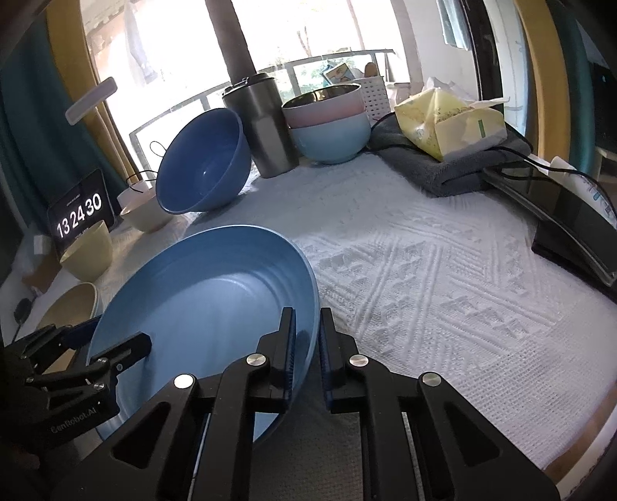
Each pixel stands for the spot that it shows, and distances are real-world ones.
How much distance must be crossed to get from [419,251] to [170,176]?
355 mm

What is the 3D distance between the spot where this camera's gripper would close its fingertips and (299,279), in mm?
23

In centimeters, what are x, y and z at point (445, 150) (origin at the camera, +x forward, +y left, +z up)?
(18.2, -13.3, 9.7)

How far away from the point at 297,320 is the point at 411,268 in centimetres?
7.9

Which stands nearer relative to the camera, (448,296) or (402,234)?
(448,296)

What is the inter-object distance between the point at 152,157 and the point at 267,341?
2.304 m

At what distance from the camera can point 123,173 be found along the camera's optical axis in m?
0.454

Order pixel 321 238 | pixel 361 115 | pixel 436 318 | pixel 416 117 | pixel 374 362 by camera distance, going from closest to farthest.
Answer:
pixel 374 362 → pixel 436 318 → pixel 321 238 → pixel 416 117 → pixel 361 115

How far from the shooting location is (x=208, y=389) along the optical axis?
0.209 feet

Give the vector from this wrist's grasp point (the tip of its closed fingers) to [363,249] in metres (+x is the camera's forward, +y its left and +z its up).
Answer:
(0.040, -0.041, 0.038)

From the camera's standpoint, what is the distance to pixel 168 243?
290 mm

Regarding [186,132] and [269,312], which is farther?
[186,132]

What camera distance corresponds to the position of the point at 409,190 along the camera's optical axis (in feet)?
0.698

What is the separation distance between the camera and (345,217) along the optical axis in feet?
0.684

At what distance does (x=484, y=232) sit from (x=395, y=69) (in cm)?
228.2

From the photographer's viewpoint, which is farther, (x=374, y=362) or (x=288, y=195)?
(x=288, y=195)

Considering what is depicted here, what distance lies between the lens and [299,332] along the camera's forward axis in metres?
0.123

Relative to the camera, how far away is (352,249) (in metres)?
0.172

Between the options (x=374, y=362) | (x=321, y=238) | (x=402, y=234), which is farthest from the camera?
(x=321, y=238)

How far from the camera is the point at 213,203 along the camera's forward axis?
0.919ft

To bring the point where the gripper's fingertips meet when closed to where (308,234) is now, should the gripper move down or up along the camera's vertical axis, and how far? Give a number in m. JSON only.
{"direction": "up", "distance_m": 0.051}

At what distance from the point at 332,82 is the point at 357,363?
0.445 m

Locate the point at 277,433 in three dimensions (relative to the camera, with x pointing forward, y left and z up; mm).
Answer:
(87, 13, -85)

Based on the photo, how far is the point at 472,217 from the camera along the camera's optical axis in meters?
0.157

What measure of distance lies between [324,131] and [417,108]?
12.2 centimetres

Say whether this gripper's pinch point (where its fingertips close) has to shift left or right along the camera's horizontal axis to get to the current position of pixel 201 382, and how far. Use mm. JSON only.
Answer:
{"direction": "left", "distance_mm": 37}

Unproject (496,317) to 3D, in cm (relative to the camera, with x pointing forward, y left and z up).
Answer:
(9.5, -10.4, -3.5)
